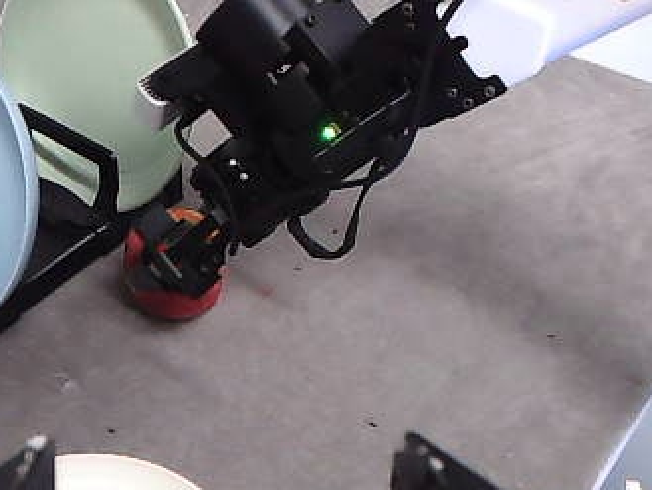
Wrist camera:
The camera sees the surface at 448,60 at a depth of 47.0 centimetres.
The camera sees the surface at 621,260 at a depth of 71.6 centimetres.
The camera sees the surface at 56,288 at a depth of 64.0 centimetres.
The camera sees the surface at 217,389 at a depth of 58.7 centimetres.
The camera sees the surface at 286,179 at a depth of 52.1 centimetres.
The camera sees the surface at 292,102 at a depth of 48.7 centimetres.
